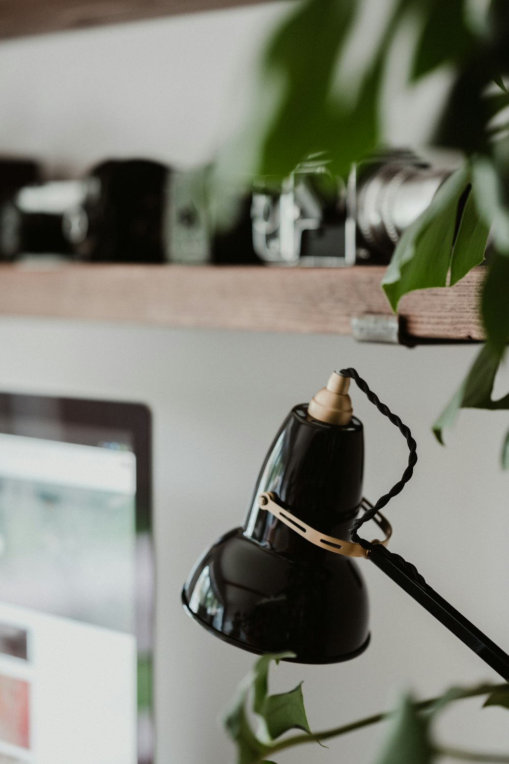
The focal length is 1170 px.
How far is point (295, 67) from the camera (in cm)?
45.0
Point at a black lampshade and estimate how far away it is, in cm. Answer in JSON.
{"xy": [283, 562], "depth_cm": 82.5}
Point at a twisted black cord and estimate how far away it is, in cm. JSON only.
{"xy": [406, 470], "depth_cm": 76.4}
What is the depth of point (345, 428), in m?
0.810
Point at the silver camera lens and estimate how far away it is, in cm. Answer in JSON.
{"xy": [394, 201], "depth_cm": 90.0}
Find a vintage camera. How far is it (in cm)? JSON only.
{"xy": [345, 209], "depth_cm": 101.1}
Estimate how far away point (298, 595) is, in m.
0.819
